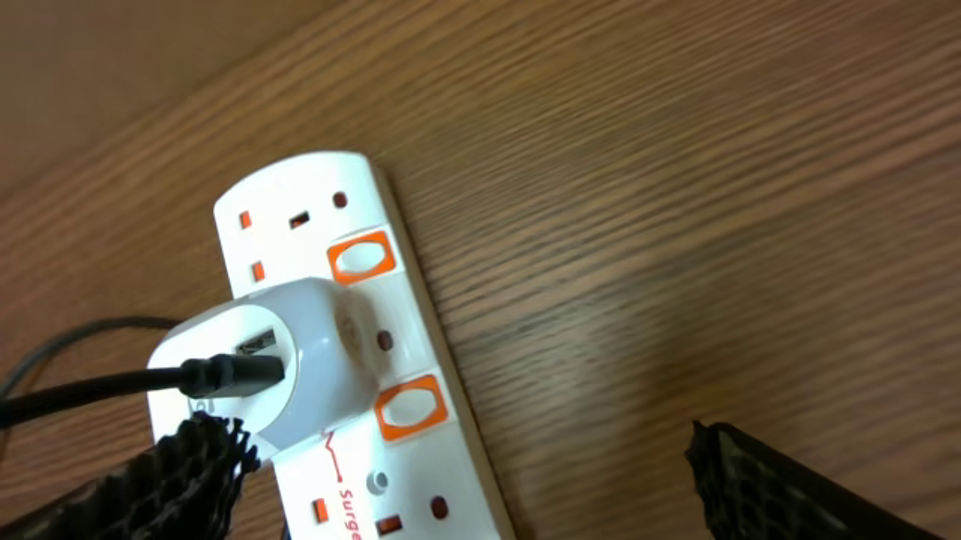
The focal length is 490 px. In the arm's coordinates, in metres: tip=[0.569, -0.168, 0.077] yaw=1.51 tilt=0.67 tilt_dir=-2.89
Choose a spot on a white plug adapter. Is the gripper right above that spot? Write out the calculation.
White plug adapter: pixel (295, 320)
Going straight down, the gripper lands at: (530, 412)
Offset right in the picture: about -0.057 m
Offset up in the picture: about 0.028 m
Picture right, in the arm's axes = (cos(yaw), sin(yaw)) = (cos(1.51), sin(1.51)) = (0.061, 0.998)
Picture up, in the arm's axes = (-sin(yaw), cos(yaw)) = (-0.998, 0.061)
Move = offset right * picture right + offset up * picture up = -0.057 * (0.061, 0.998) + 0.028 * (-0.998, 0.061) = (-0.031, -0.055) m
New position = tip + move = (0.569, -0.168) + (-0.031, -0.055) = (0.538, -0.223) m
Distance to move = sqrt((-0.031)^2 + (-0.055)^2) = 0.063 m
Lined up (within 0.02 m)? 0.063 >= 0.02, so no
